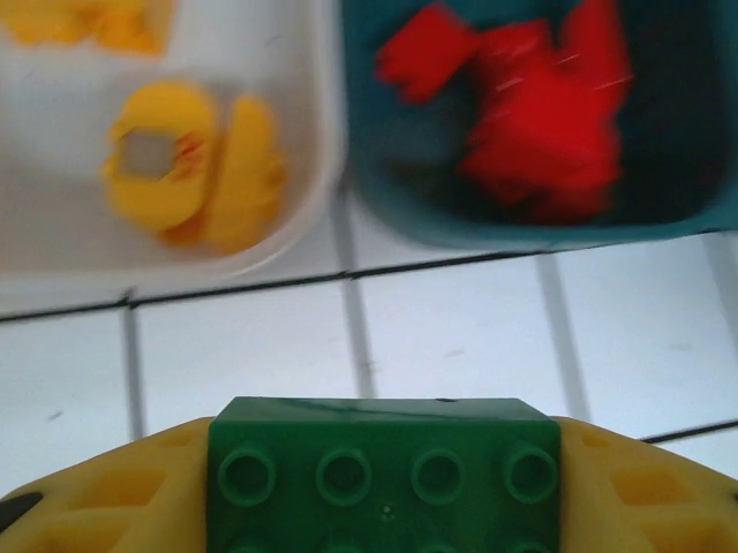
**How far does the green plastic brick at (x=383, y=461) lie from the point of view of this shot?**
It's roughly 6.7 cm from the lens.

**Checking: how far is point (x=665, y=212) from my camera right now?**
Maybe 19.3 cm.

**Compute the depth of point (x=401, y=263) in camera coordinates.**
Roughly 21.9 cm.

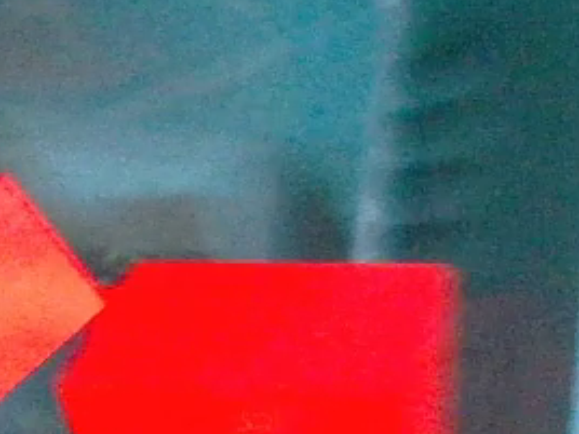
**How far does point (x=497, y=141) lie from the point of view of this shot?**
It's roughly 20.6 cm from the lens.

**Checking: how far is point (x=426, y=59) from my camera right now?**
Maybe 22.7 cm.

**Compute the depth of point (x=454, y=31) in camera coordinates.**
Roughly 22.1 cm.

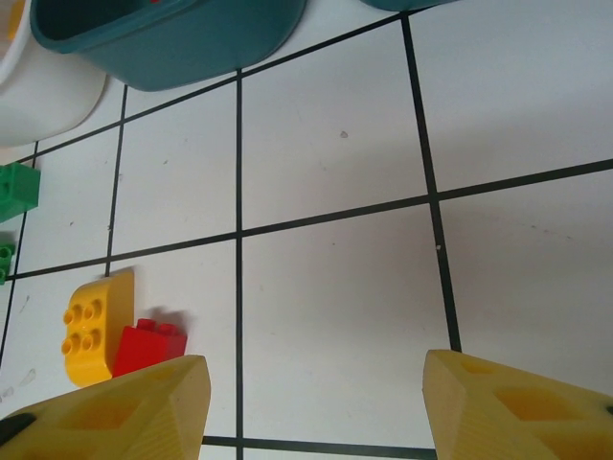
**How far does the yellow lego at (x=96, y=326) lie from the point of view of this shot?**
It's roughly 20.3 cm from the lens.

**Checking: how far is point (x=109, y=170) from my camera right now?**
Maybe 26.1 cm.

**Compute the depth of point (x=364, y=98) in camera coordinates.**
Roughly 18.9 cm.

